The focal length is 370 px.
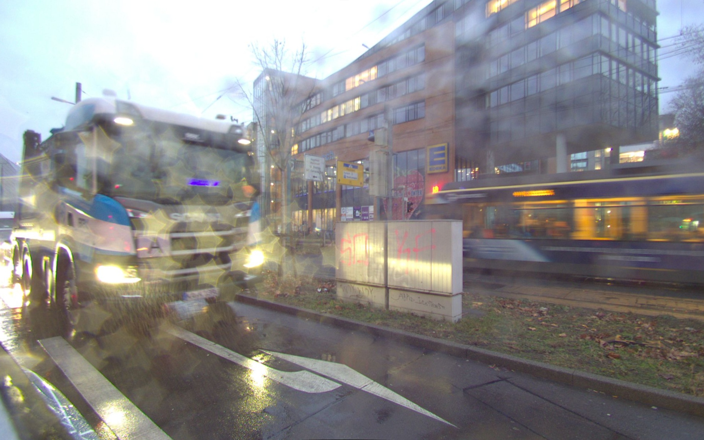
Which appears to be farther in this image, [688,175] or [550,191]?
[550,191]

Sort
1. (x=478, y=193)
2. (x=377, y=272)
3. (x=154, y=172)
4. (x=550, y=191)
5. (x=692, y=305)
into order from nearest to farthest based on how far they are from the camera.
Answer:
1. (x=377, y=272)
2. (x=154, y=172)
3. (x=692, y=305)
4. (x=550, y=191)
5. (x=478, y=193)

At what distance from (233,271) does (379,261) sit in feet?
7.74

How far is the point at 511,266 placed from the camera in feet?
39.0

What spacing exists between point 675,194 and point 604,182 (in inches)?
61.5

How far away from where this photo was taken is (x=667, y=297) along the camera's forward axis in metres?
8.42

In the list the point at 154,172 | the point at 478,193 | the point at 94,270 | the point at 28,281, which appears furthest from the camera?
the point at 478,193

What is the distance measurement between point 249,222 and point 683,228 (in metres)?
10.6

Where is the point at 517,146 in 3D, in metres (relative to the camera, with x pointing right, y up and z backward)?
(17.88, 7.34, -38.27)

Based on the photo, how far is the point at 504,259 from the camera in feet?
39.4

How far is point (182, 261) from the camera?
5.06 metres

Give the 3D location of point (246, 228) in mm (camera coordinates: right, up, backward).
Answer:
(-1620, -159, -5948)

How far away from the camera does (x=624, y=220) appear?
1005cm

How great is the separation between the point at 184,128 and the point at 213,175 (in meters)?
1.73

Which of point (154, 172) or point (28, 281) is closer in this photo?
point (154, 172)

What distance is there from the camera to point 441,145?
39310 millimetres

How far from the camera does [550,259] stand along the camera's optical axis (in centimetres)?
1115

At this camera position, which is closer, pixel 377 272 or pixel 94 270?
pixel 94 270

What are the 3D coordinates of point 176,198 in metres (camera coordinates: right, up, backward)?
(-2.42, 0.27, -5.20)

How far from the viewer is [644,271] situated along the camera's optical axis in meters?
9.74

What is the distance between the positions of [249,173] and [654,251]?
411 inches

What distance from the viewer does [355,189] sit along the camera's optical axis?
34.4m

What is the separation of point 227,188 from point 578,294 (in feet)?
33.7
